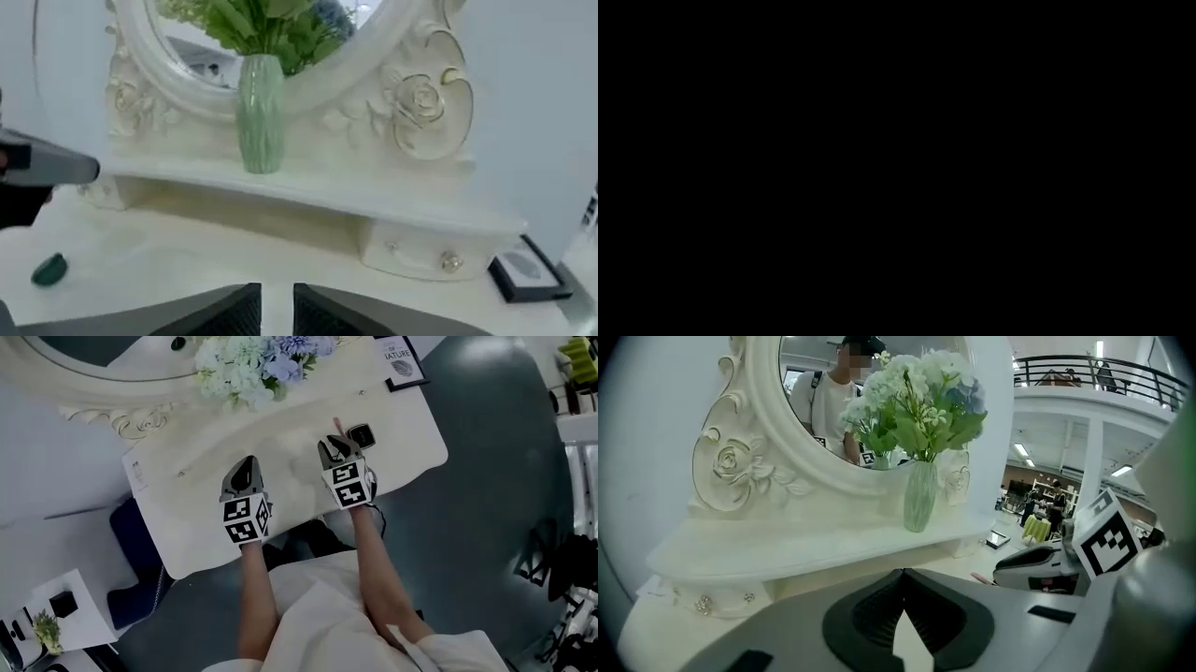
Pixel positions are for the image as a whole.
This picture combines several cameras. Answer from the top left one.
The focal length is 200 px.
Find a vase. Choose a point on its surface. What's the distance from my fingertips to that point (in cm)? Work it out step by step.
Where the fingertips would meet: at (271, 280), depth: about 10.7 cm
Vase: at (261, 129), depth: about 19.7 cm
Ahead = object depth - fingertip depth = 19.7 - 10.7 = 9.0 cm
Right of the fingertips: about -1.6 cm
Down from the fingertips: about -10.9 cm
Total distance = sqrt(ahead^2 + right^2 + down^2) = sqrt(9.0^2 + (-1.6)^2 + (-10.9)^2) = 14.2 cm
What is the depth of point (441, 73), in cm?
20.2
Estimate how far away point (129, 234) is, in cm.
24.7
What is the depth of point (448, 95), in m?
0.206
